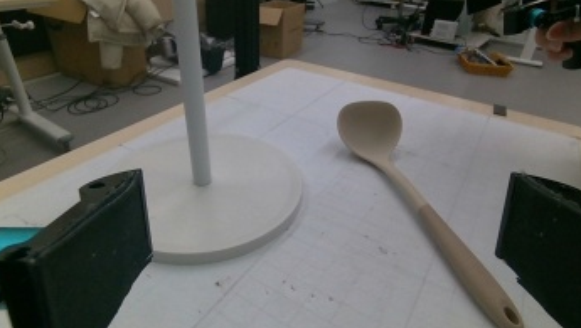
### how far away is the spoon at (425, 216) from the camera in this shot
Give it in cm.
~35.4 cm

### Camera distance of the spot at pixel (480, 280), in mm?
~286 mm

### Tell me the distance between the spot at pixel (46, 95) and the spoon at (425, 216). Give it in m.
~2.396 m

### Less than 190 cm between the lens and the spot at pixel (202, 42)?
no

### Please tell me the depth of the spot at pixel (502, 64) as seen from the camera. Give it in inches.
~111.2 in

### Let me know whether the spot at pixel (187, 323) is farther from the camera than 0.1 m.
yes

